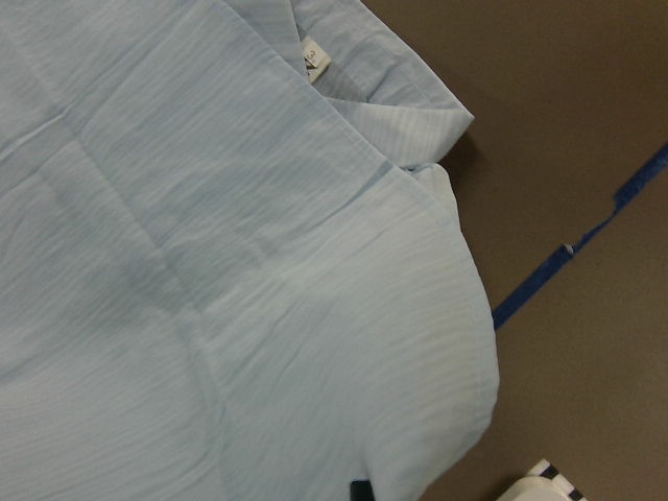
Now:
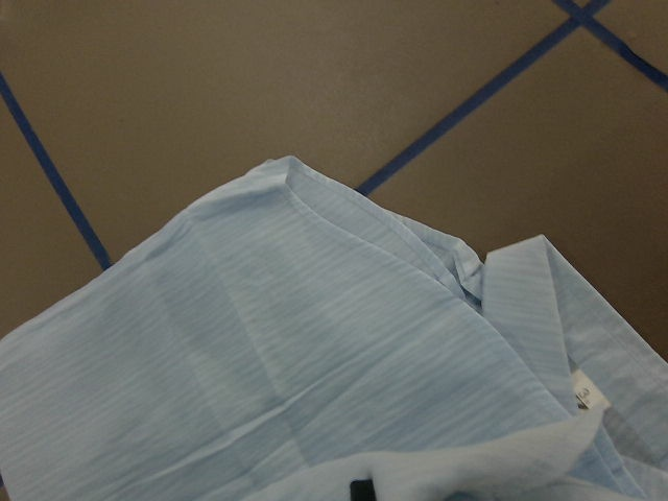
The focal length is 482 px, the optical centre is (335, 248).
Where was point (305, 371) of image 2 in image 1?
[77, 79]
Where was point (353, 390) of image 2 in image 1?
[119, 87]
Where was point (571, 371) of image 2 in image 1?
[300, 37]
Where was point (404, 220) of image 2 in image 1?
out of view
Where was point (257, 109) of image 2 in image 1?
out of view
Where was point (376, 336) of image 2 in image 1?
[135, 38]
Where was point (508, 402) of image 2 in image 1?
[249, 73]
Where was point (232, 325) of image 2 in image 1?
[8, 52]
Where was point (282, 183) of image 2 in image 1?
out of view
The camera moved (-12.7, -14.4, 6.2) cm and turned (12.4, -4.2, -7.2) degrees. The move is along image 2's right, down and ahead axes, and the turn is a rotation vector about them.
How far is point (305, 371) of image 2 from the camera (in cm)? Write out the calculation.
In image 1: (77, 79)
Lens distortion: small
Corrected for the turn = (77, 79) rotated by (-12.4, 4.2, 7.2) degrees = (148, 167)
Disparity in y = 167 - 371 = -204 px
Pixels from centre = 167 - 248 = -81 px
Depth = (focal length * move down - pixels from centre * move ahead) / disparity = (482 * (-14.4) - (-81) * 6.2) / (-204) = (-6940.8 - (-502.2)) / (-204) = -6438.6 / (-204) = 31.6 cm
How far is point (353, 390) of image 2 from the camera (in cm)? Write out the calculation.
In image 1: (119, 87)
Lens distortion: small
Corrected for the turn = (119, 87) rotated by (-12.4, 4.2, 7.2) degrees = (183, 178)
Disparity in y = 178 - 390 = -212 px
Pixels from centre = 178 - 248 = -70 px
Depth = (focal length * move down - pixels from centre * move ahead) / disparity = (482 * (-14.4) - (-70) * 6.2) / (-212) = (-6940.8 - (-434)) / (-212) = -6506.8 / (-212) = 30.7 cm
